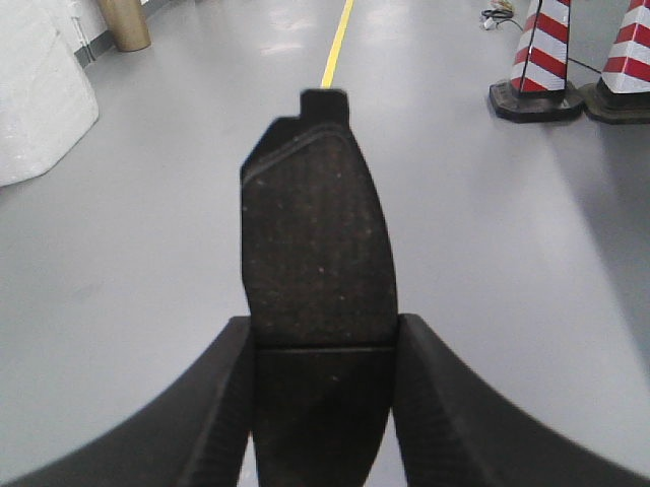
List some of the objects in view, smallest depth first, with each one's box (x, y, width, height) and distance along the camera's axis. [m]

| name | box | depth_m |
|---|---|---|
| red white striped post | [581, 0, 69, 124] | 2.129 |
| red white striped post | [490, 0, 92, 122] | 2.195 |
| white plastic bag | [0, 0, 99, 186] | 2.305 |
| brown cylinder | [100, 0, 51, 52] | 3.449 |

